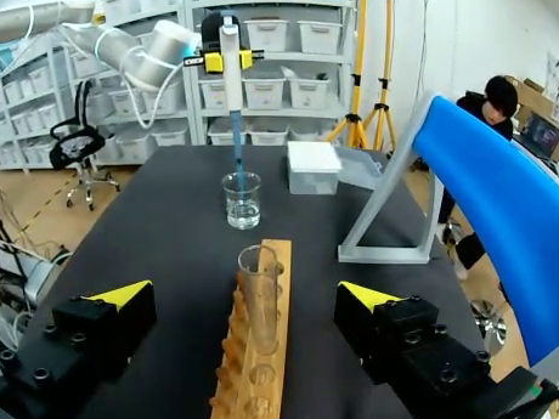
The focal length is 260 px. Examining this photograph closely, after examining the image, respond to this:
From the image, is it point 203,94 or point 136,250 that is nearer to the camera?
point 136,250

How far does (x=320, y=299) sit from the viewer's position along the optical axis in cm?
34.0

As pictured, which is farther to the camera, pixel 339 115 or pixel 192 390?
pixel 339 115

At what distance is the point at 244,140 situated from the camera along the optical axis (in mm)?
1972

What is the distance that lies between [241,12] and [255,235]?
6.630ft

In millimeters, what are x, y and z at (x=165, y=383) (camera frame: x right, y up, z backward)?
(-123, -207, -227)

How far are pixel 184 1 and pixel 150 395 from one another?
1.973m

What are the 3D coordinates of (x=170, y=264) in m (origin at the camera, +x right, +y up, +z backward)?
(-0.170, -0.089, -0.374)

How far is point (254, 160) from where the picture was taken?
65.3cm

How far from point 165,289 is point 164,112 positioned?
5.780 feet

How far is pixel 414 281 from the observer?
358 mm

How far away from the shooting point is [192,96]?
65.99 inches

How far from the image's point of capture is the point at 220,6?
1.437 metres

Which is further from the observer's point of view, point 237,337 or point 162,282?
point 162,282

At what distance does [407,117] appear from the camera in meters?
2.217

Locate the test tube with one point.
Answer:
(259, 299)

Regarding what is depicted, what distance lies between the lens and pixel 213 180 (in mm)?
574

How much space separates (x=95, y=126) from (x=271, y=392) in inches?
103.08
